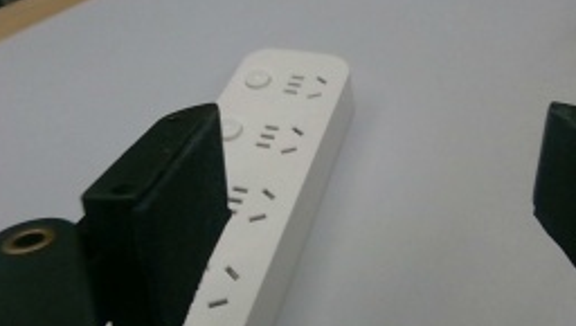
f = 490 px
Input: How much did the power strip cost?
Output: I can't tell its price from a photo.
Input: need distance the power strip at <259, 212> to the spot at <115, 234>
Report lengths in cm.
Output: ~14.9 centimeters
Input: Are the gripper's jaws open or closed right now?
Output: They're open.
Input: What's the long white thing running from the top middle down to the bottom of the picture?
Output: It's a white power strip with several sockets.
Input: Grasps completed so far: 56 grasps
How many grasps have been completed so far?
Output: 56 grasps.
